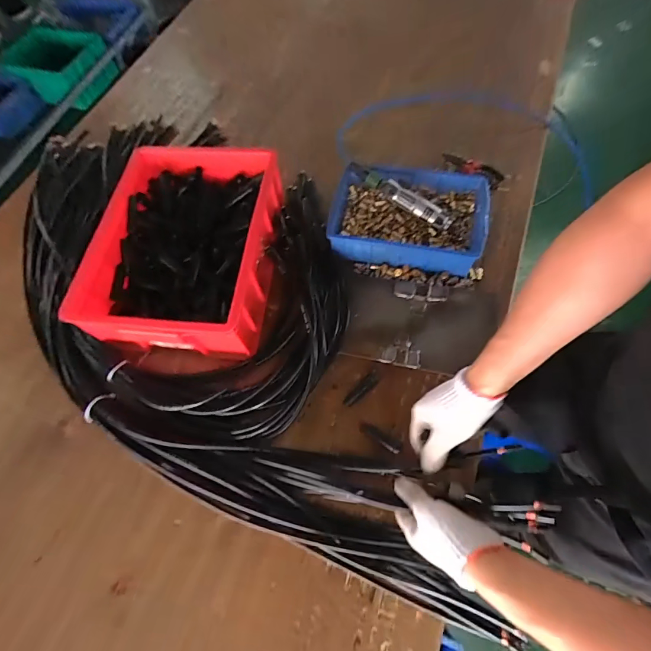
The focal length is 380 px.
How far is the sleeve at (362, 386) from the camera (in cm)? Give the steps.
Edges: (343, 404), (377, 374)
Physical span ≈ 8.1 cm
Span in pixels = √((377 - 343)² + (404 - 374)²) = 45 px
Distance = focal length · physical span / span in pixels = 380 · 8.1 / 45 = 68.4 cm
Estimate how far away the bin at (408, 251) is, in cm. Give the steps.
Edges: (330, 206), (488, 228)
Physical span ≈ 32.4 cm
Span in pixels = √((488 - 330)² + (228 - 206)²) = 160 px
Distance = focal length · physical span / span in pixels = 380 · 32.4 / 160 = 77.0 cm
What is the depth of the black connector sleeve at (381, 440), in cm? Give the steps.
Edges: (360, 424), (402, 450)
Physical span ≈ 8.2 cm
Span in pixels = √((402 - 360)² + (450 - 424)²) = 49 px
Distance = focal length · physical span / span in pixels = 380 · 8.2 / 49 = 63.6 cm
